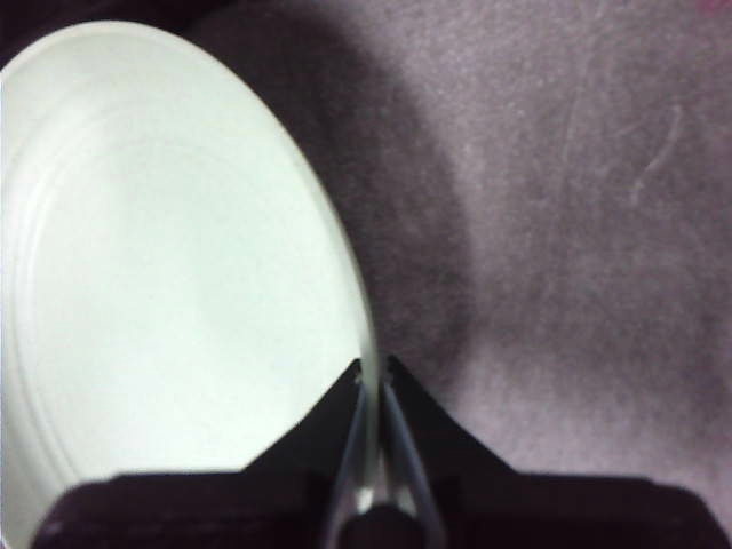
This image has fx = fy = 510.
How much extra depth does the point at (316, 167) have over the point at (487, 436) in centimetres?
2.3

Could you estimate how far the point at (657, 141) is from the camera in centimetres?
12.4

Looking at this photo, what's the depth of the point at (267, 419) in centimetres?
16.7

